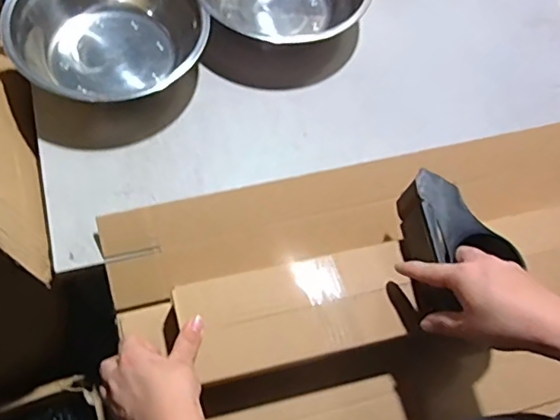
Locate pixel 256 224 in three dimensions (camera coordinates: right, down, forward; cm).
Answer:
(-2.9, 1.7, 64.1)

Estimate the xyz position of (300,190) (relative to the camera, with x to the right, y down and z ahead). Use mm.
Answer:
(23, -24, 656)

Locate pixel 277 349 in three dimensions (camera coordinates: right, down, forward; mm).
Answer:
(-3, 141, 548)

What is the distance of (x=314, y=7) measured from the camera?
32.69 inches

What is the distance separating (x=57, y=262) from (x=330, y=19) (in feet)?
1.777

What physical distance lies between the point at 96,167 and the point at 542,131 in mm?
572

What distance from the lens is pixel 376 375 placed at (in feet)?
2.005

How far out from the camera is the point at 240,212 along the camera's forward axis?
63.4 centimetres

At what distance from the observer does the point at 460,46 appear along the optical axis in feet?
2.717

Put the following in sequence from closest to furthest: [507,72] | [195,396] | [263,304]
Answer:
1. [195,396]
2. [263,304]
3. [507,72]

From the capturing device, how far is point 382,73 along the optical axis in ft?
2.613

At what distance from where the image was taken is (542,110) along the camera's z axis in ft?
2.586

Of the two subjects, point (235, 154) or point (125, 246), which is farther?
point (235, 154)

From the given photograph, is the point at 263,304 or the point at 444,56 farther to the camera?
the point at 444,56

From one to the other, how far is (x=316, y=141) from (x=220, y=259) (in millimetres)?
208

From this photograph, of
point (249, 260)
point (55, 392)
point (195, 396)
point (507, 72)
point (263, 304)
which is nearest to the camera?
point (195, 396)

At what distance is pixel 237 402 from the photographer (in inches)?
22.41

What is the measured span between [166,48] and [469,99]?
432mm

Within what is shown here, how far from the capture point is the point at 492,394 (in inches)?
24.22

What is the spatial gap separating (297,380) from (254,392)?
0.051 m

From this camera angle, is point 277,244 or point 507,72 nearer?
point 277,244

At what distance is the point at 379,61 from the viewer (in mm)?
805

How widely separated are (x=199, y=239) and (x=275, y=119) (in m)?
0.200
